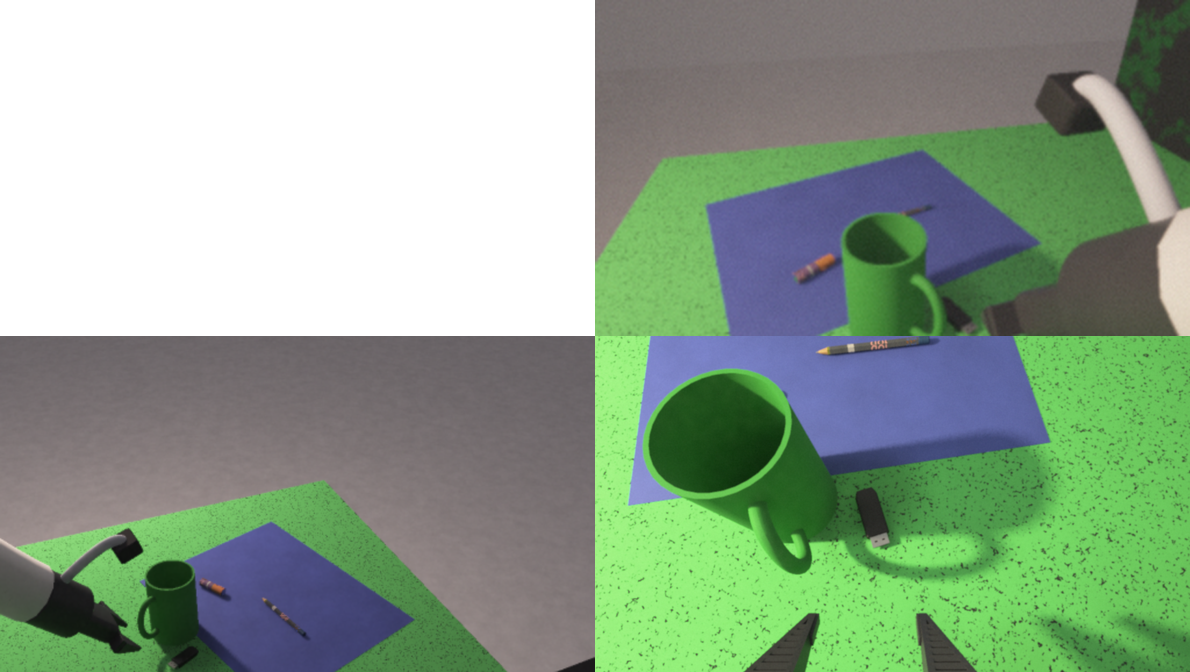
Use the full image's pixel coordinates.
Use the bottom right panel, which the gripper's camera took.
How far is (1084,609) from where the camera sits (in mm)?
227

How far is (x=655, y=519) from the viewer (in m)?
0.262

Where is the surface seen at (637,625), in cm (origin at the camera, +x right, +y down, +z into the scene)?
(-19.8, 9.5, 23.5)

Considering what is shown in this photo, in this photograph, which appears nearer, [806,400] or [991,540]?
[991,540]

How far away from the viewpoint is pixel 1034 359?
0.301 meters

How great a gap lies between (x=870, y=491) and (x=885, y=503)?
1.7 centimetres

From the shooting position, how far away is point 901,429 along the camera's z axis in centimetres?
28.0

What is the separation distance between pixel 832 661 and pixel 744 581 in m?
0.094

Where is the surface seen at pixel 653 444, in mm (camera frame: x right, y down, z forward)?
(-124, -31, 157)

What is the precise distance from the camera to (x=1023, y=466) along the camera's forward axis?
0.265 metres

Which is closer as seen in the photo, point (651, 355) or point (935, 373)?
point (935, 373)

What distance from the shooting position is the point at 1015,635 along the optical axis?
22.3 centimetres

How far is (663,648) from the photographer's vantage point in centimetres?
22.9

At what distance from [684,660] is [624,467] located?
184 millimetres

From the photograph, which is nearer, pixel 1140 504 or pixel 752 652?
pixel 752 652

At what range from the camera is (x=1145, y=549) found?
23.9cm

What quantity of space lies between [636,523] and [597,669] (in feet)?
0.370
